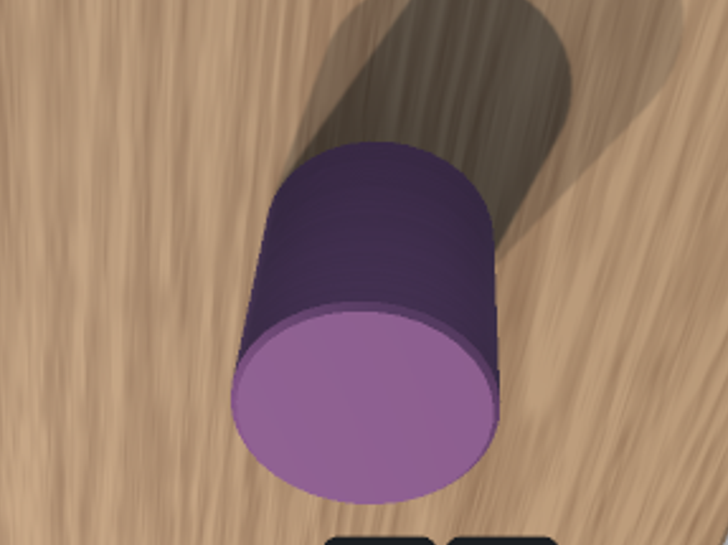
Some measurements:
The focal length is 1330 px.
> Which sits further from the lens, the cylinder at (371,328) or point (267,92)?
Point (267,92).
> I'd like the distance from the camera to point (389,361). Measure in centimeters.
18.3 centimeters.
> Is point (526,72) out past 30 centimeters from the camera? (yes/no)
No.
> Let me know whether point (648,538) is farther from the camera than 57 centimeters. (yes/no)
No.
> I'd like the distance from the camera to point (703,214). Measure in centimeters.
21.9 centimeters.
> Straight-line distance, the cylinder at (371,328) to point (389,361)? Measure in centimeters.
0.6 centimeters.
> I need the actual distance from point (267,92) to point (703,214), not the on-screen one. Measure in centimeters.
7.4 centimeters.
